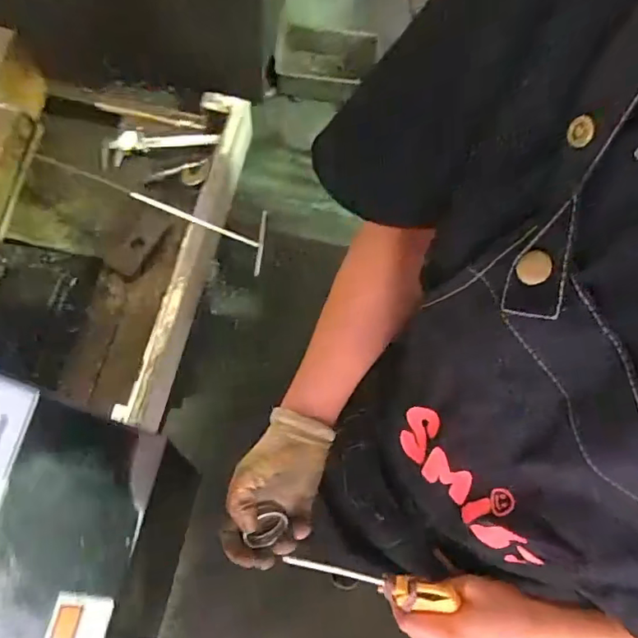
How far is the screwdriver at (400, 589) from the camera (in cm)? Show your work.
Opposite edges: (285, 563), (459, 597)
Physical span across the view ≈ 14.6 cm
Apparent span = √((459 − 285)² + (597 − 563)²) = 177 px
Focal length ≈ 520 px
Depth = focal length × physical span / apparent span = 520 × 14.6 / 177 = 42.9 cm
